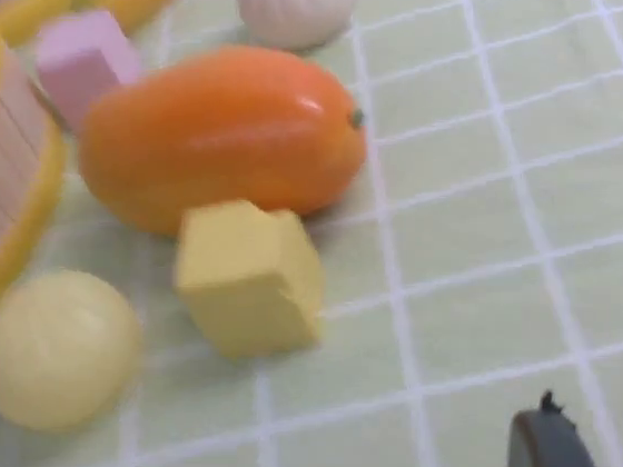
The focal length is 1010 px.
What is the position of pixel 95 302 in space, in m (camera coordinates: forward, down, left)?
(0.331, 0.023, 0.072)

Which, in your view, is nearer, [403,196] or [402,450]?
[402,450]

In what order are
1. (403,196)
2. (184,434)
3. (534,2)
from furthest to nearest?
(534,2)
(403,196)
(184,434)

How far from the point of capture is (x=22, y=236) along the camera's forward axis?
0.405 metres

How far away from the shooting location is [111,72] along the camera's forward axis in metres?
0.438

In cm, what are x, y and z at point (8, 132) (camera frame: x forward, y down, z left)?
(40.3, -4.1, 12.3)

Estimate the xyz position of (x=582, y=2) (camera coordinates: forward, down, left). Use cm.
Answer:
(40.4, -9.1, -10.6)

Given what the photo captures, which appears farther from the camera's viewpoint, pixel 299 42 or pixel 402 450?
pixel 299 42

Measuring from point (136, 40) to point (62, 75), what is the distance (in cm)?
7.6

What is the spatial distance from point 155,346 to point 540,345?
0.131 metres

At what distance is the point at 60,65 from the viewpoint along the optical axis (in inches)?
17.09

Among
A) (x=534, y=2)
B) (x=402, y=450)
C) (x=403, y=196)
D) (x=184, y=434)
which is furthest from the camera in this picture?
(x=534, y=2)

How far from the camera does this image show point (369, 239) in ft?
1.140

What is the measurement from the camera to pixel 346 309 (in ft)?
1.078

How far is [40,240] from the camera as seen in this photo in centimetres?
41.4

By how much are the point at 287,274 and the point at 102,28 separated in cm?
19.1

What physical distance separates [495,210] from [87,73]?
19.7cm

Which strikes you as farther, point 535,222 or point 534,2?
point 534,2

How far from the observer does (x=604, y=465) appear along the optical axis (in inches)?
10.26

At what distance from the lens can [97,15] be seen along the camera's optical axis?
1.488ft

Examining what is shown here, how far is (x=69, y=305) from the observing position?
12.85 inches

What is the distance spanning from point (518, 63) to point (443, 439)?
168mm

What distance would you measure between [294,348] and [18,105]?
174 mm
